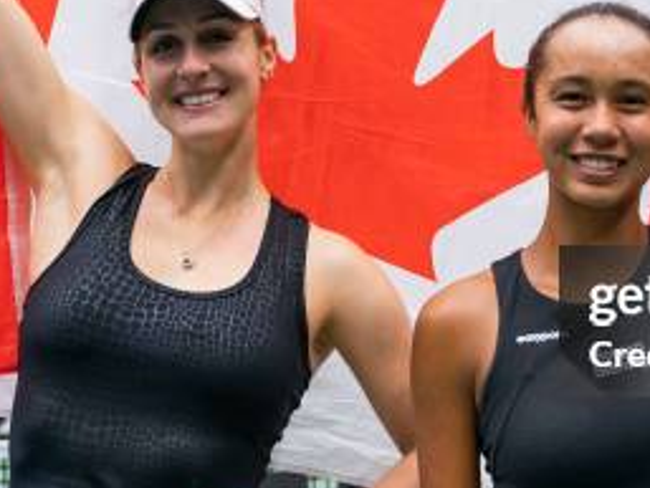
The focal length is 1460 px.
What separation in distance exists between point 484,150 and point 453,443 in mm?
1401

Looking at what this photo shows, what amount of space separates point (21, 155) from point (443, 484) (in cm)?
110

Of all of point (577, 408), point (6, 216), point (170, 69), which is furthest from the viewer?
point (6, 216)

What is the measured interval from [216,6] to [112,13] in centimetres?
120

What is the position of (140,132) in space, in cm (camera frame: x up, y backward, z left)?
(27, -352, 44)

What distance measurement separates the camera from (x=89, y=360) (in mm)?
2323

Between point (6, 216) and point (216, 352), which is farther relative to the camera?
point (6, 216)

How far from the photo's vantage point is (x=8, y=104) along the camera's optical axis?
2839 mm

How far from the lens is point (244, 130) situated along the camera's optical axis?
98.9 inches

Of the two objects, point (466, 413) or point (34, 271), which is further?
point (34, 271)

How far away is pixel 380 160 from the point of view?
3.53 metres

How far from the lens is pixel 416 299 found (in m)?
3.51

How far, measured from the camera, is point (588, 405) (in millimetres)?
2078

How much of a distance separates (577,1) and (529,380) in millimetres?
1643

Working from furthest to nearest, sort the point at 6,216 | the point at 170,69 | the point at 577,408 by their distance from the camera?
the point at 6,216 → the point at 170,69 → the point at 577,408

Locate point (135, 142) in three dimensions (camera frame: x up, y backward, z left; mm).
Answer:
(244, -3527, 454)

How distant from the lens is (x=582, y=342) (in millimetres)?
2124

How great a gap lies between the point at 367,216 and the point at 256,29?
1.08 meters

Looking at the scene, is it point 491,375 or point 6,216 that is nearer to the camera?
point 491,375

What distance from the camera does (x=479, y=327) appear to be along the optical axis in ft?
7.24

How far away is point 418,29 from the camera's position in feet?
11.7

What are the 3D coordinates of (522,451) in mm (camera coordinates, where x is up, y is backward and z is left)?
(-299, -2111, -285)

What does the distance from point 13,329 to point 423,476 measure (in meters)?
1.33
